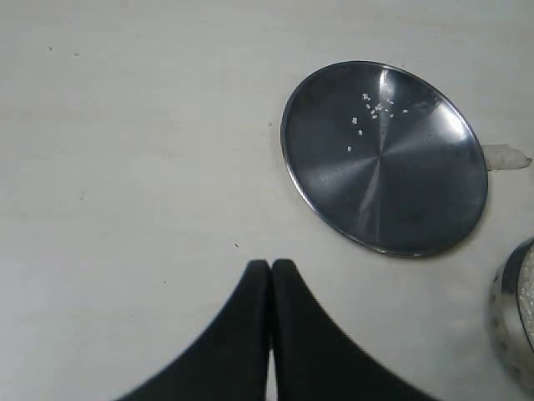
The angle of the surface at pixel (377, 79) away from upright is 70°.
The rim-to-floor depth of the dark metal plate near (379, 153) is 13 millimetres.
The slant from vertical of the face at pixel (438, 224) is 82°.
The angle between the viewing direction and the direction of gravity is 27°.
